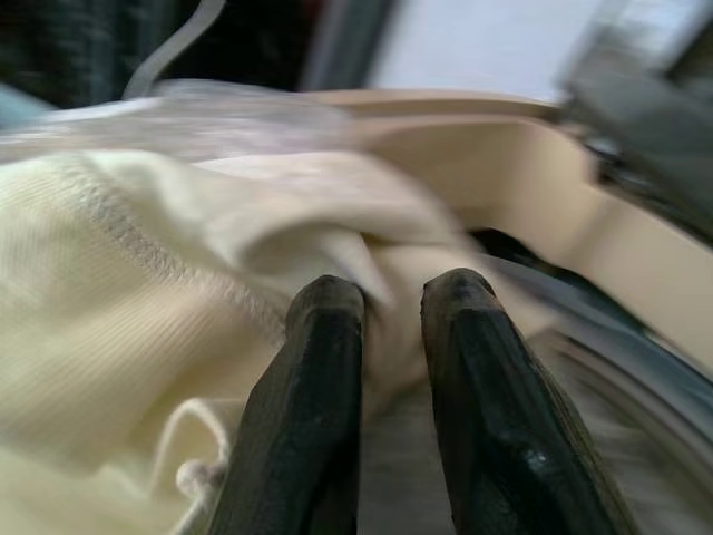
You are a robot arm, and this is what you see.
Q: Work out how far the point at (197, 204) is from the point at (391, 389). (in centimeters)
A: Around 5.7 cm, point to point.
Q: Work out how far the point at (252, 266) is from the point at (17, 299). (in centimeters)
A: Around 4.3 cm, point to point.
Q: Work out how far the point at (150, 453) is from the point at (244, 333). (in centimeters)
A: Around 2.7 cm, point to point.
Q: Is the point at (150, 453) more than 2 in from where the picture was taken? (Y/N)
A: Y.
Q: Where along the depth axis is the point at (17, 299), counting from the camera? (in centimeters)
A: Roughly 8.3 cm from the viewpoint.
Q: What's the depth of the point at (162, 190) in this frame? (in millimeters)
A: Approximately 97 mm.
